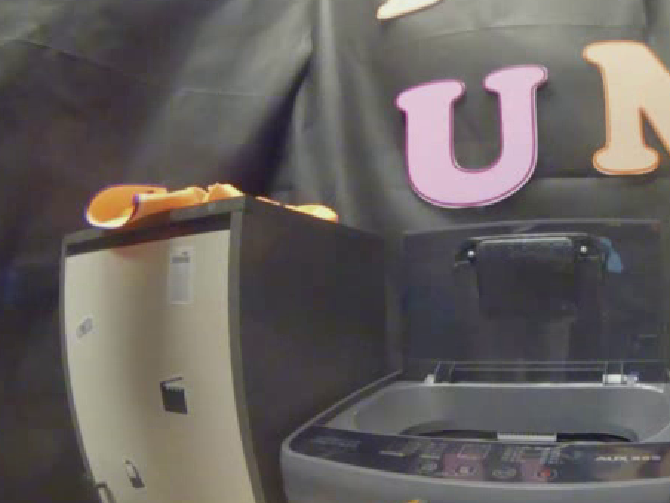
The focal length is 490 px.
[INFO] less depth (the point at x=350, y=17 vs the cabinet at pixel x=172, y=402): The cabinet at pixel x=172, y=402.
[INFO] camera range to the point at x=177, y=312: 0.424 m.
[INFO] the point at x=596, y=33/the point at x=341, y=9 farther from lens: The point at x=341, y=9.
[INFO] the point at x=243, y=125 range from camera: 1.019 m.
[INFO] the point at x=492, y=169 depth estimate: 0.799 m.
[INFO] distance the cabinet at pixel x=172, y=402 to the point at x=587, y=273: 0.563 m.
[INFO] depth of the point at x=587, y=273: 0.615 m.
